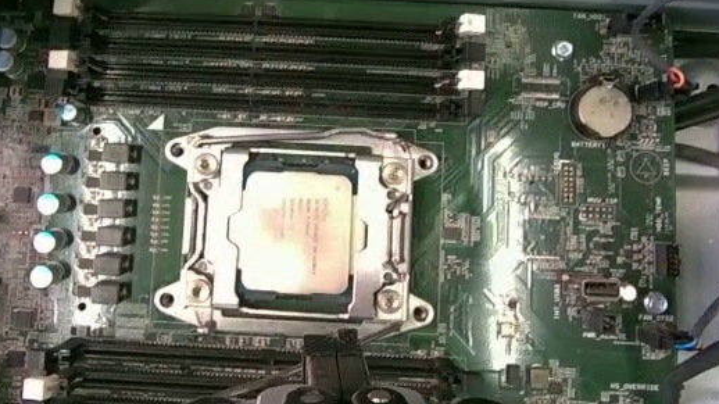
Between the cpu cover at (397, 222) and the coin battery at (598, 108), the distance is 8.7 cm.
